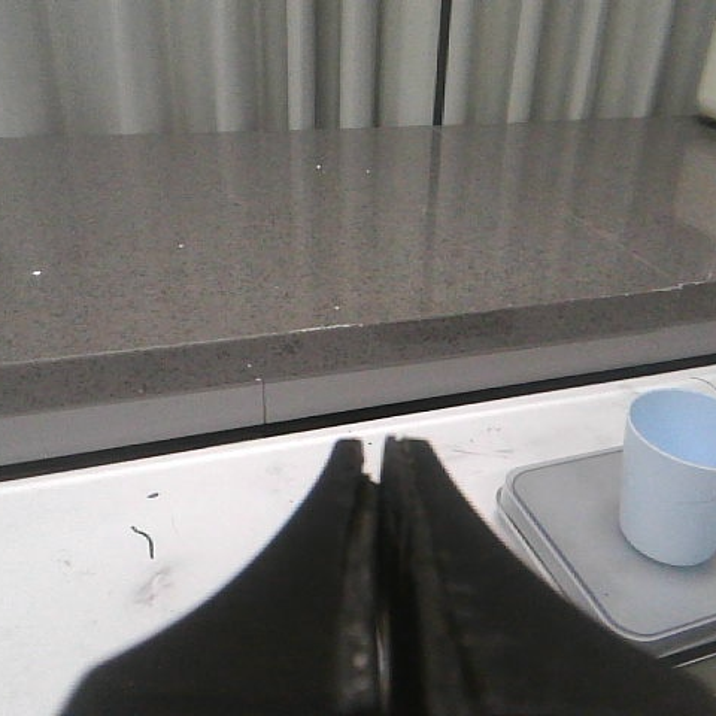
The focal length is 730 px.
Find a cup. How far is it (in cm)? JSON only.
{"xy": [691, 475], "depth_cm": 38.9}
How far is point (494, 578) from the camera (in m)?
0.079
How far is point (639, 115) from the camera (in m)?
1.318
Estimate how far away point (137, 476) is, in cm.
54.8
